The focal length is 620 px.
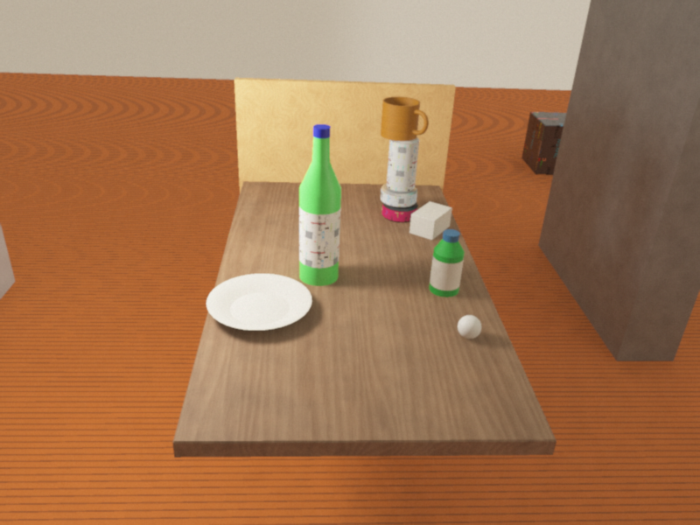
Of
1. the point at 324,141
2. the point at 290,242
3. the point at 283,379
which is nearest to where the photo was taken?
the point at 283,379

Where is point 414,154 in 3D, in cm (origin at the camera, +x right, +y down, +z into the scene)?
(14.4, -24.2, 139.6)

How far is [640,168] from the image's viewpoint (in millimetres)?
1971

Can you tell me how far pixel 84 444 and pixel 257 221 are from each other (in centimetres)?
81.7

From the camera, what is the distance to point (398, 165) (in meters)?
1.402

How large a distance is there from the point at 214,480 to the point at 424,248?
2.685ft

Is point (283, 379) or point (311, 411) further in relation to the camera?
point (283, 379)

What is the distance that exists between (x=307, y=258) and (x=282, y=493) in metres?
0.720

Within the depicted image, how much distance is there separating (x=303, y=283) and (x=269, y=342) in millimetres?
199

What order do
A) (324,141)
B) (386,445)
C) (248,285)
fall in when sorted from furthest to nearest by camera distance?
1. (248,285)
2. (324,141)
3. (386,445)

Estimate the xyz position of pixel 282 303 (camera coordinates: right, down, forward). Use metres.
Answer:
(-0.123, 0.074, 1.128)

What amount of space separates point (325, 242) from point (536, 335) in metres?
1.323

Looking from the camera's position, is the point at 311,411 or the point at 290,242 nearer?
the point at 311,411

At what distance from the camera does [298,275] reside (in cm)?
122.6

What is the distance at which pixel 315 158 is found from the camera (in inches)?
43.15

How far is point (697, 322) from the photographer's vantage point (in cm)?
234.4

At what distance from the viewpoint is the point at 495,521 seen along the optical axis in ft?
5.007

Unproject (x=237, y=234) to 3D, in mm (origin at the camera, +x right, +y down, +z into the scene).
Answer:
(-248, -63, 1371)

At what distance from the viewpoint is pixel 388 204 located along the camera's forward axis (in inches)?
56.99

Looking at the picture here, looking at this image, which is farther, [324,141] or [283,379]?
[324,141]

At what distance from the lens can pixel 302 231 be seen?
1.155 m

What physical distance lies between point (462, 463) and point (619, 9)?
1.596 metres

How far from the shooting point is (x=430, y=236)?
1.383m
